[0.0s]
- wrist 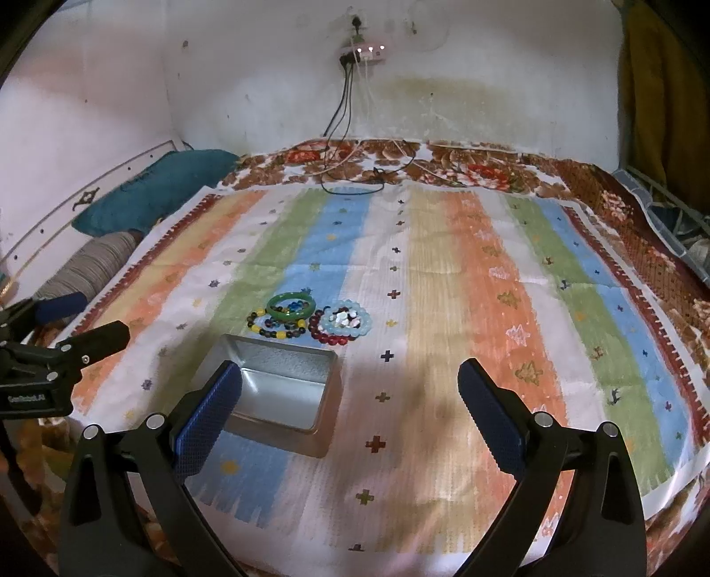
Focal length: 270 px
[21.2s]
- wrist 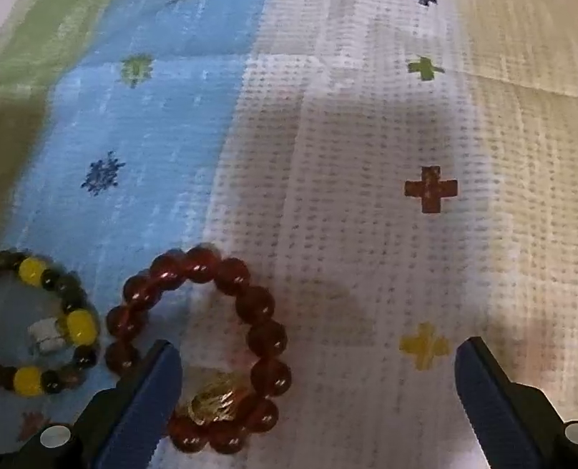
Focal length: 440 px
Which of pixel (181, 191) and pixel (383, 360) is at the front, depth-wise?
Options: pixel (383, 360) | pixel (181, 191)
pixel (383, 360)
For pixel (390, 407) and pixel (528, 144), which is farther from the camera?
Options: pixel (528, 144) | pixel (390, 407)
pixel (528, 144)
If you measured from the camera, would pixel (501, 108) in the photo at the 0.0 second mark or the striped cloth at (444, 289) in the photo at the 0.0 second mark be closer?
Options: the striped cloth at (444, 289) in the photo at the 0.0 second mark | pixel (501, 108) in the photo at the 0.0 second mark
the striped cloth at (444, 289) in the photo at the 0.0 second mark
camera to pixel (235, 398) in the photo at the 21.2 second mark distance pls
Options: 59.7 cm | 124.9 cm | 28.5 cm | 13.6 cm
13.6 cm
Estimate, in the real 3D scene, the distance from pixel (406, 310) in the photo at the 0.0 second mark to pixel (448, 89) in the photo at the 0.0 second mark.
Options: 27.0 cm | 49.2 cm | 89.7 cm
89.7 cm
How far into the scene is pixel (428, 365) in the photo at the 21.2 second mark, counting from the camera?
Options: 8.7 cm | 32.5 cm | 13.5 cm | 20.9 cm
13.5 cm
